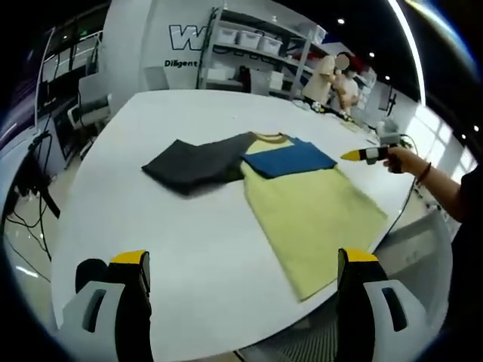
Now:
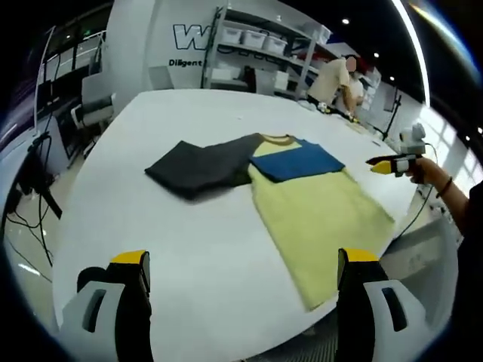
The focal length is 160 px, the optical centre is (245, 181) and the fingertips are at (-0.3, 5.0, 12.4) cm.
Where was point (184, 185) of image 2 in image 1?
[180, 180]
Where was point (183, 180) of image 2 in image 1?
[178, 176]
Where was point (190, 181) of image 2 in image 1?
[186, 176]
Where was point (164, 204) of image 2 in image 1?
[160, 200]
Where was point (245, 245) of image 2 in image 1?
[238, 238]
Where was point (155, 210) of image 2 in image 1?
[151, 205]
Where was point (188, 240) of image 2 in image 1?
[183, 233]
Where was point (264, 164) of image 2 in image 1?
[257, 161]
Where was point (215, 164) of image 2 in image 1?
[209, 162]
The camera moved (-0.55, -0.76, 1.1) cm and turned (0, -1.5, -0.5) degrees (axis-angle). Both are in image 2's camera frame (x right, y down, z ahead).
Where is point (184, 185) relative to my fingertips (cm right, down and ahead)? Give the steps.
Match in image 1: (180, 180)
Lens distortion: small
Corrected for the turn = (180, 180) rotated by (0, 1.5, 0.5) degrees = (185, 179)
Parallax in y = 179 - 185 = -6 px, too small to triangulate
Depth by eye ~ 24.5 cm
Right of the camera ~ -9.7 cm
Down from the camera ~ 0.7 cm
Offset = (right, down, depth) - fingertips = (-9.7, 0.7, 24.5) - (-0.3, 5.0, 12.4) = (-9.4, -4.3, 12.1) cm
Between the fingers? no
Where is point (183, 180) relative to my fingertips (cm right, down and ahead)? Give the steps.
Match in image 1: (178, 176)
Lens distortion: small
Corrected for the turn = (178, 176) rotated by (0, 1.5, 0.5) degrees = (183, 175)
Parallax in y = 175 - 180 = -5 px, too small to triangulate
Depth by eye ~ 25.4 cm
Right of the camera ~ -10.4 cm
Down from the camera ~ -0.1 cm
Offset = (right, down, depth) - fingertips = (-10.4, -0.1, 25.4) - (-0.3, 5.0, 12.4) = (-10.1, -5.1, 13.0) cm
Between the fingers? no
